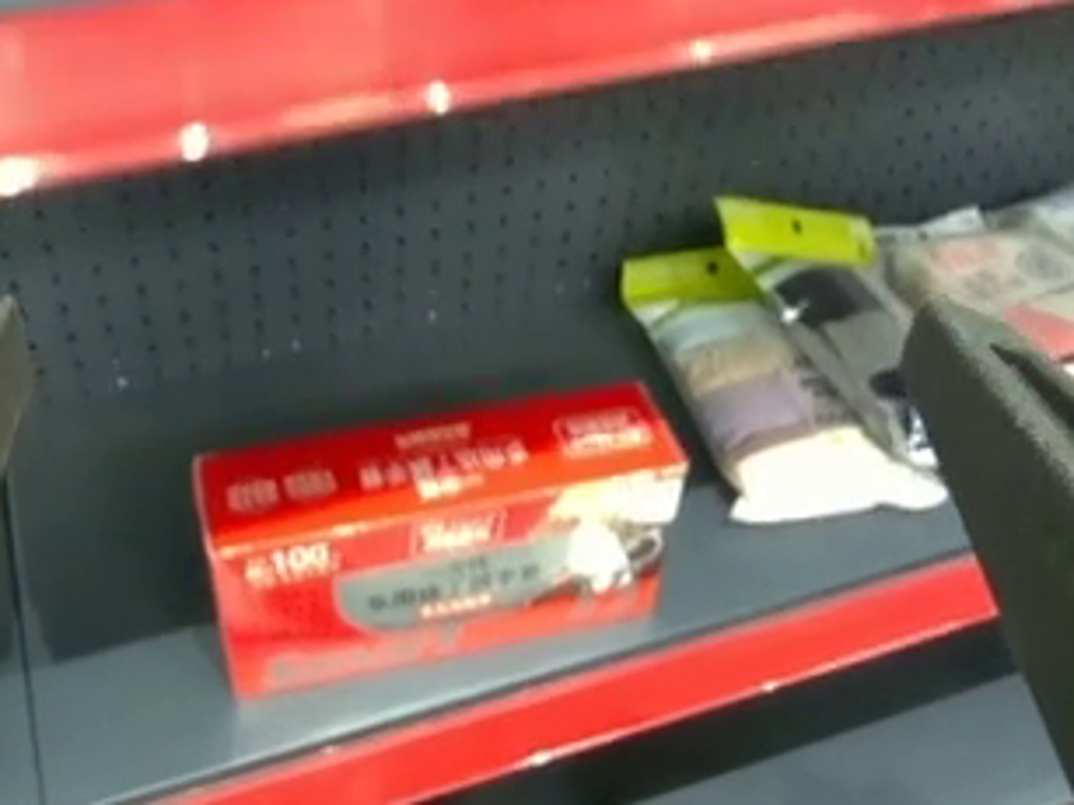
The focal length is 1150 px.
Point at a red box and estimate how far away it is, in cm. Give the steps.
Location: (435, 551)
Edge pixels: (212, 578), (679, 491)
Size in pixels = sqrt((679 - 212)^2 + (578 - 491)^2) = 475 px
Actual size ≈ 23.4 cm
Distance from the camera = focal length * actual size / size in pixels = 1150 * 23.4 / 475 = 56.7 cm
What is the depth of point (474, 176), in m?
0.757
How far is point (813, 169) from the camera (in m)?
0.833
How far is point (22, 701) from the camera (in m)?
0.610
